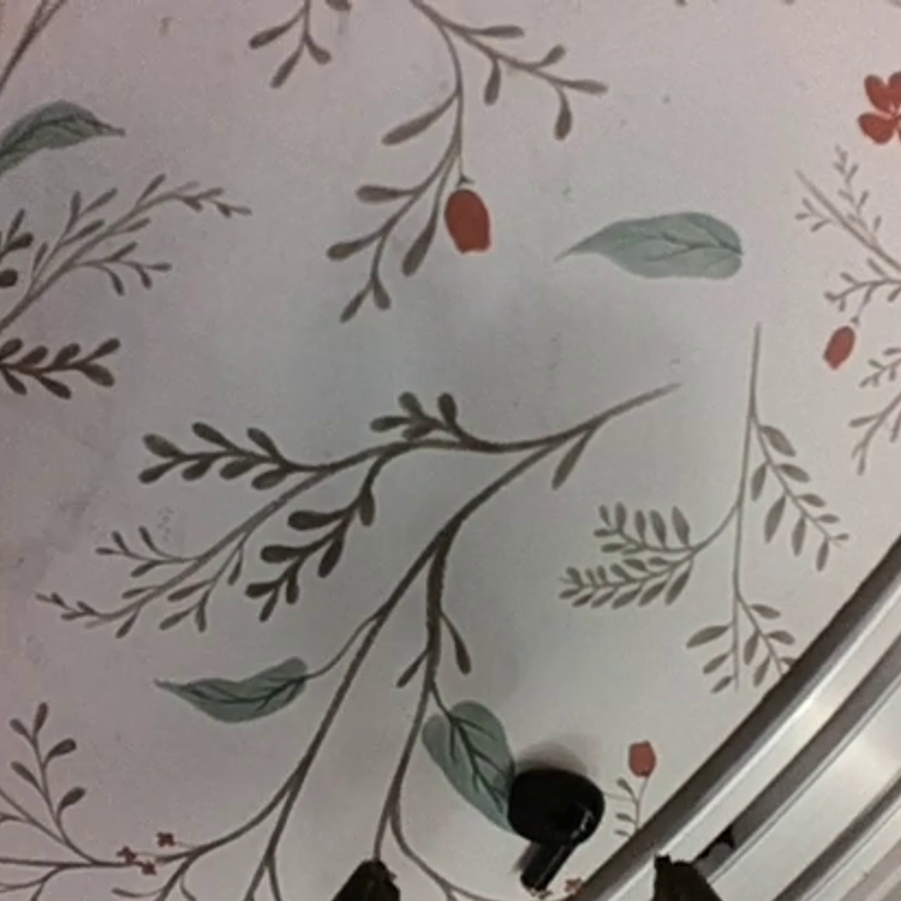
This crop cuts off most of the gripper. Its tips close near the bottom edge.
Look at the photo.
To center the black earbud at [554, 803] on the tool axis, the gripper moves 5 millimeters to the right and 21 millimeters down.
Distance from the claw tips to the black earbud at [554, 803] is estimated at 42 millimeters.
